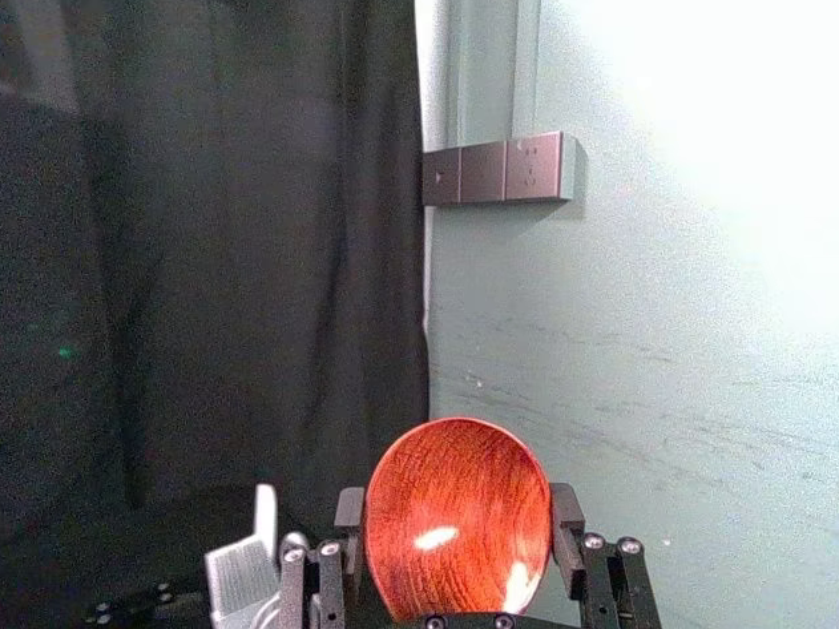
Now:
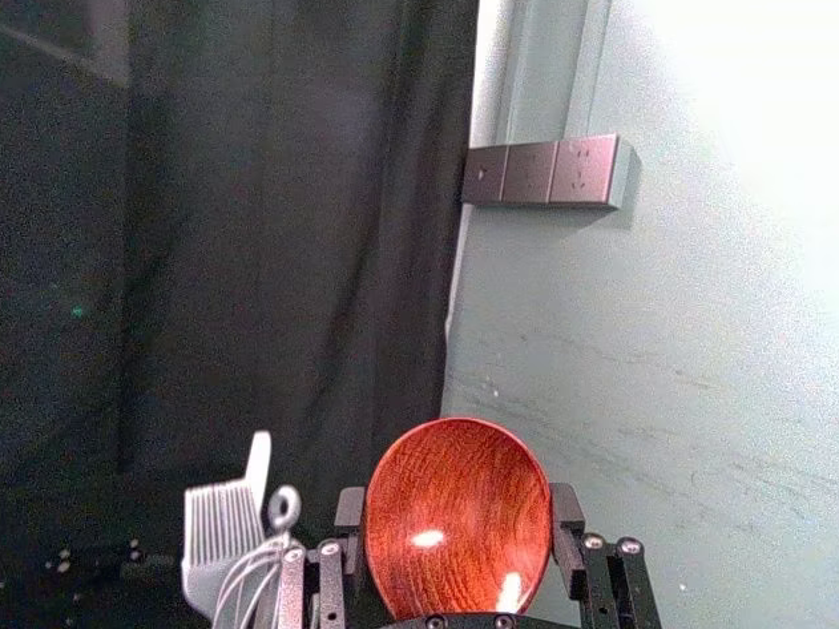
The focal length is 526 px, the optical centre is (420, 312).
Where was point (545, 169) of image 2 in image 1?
[498, 168]
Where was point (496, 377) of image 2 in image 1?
[477, 368]
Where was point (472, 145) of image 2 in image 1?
[426, 150]
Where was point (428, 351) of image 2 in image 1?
[411, 351]
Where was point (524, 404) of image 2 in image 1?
[506, 391]
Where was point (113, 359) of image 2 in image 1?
[111, 404]
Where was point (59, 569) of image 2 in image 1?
[100, 622]
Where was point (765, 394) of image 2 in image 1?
[719, 362]
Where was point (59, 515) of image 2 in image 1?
[83, 558]
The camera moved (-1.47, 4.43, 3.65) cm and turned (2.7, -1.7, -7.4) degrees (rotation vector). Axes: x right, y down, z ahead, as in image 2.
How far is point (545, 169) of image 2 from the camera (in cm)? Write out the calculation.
Match in image 1: (498, 168)
Lens distortion: small
With the camera's turn undone = (498, 168) rotated by (-2.7, 1.7, 7.4) degrees = (529, 206)
Parallax in y = 206 − 169 = 37 px
Pixels from centre = 206 − 312 = -106 px
Depth = (focal length × move down − pixels from centre × move ahead) ÷ parallax = (526 × 4.43 − (-106) × 3.65) ÷ 37 = (2330.18 − (-386.9)) ÷ 37 = 2717.08 ÷ 37 = 73.4 cm
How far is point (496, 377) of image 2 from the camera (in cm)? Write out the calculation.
Match in image 1: (477, 368)
Lens distortion: small
With the camera's turn undone = (477, 368) rotated by (-2.7, 1.7, 7.4) degrees = (484, 401)
Parallax in y = 401 − 377 = 24 px
Pixels from centre = 401 − 312 = 89 px
Depth = (focal length × move down − pixels from centre × move ahead) ÷ parallax = (526 × 4.43 − 89 × 3.65) ÷ 24 = (2330.18 − 324.85) ÷ 24 = 2005.33 ÷ 24 = 83.6 cm
